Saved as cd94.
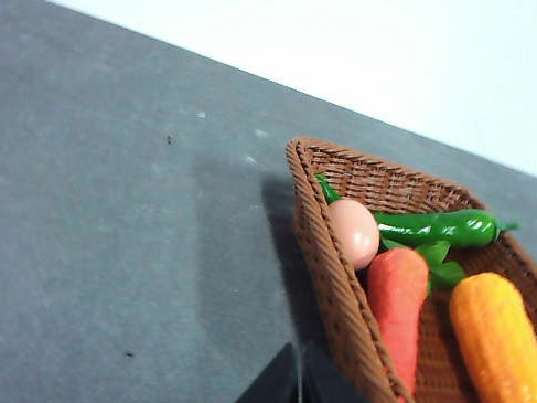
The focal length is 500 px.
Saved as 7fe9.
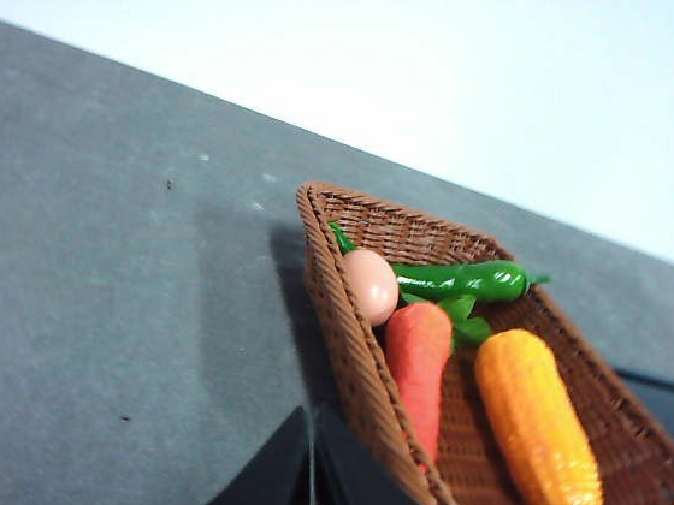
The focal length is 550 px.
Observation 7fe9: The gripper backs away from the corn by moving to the left.
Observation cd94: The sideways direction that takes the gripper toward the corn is right.
